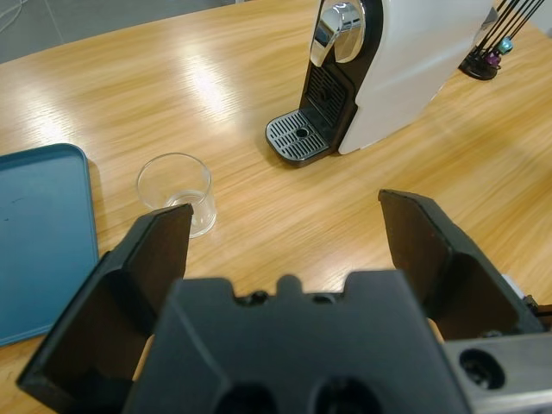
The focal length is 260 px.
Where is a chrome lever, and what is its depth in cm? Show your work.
Position in the image: (340, 30)
Opposite edges: (315, 33), (364, 33)
Apparent size = 364 - 315 = 49 px
Physical size ~ 4.9 cm
Depth = focal length * physical size / apparent size = 260 * 4.9 / 49 = 26.0 cm
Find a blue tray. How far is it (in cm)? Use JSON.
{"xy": [48, 247], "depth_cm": 29.1}
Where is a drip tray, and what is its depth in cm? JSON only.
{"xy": [294, 138], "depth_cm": 37.7}
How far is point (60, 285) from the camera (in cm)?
27.7
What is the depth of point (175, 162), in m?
0.287
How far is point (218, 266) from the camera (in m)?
0.311
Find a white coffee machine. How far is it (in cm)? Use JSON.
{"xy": [384, 55], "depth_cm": 24.8}
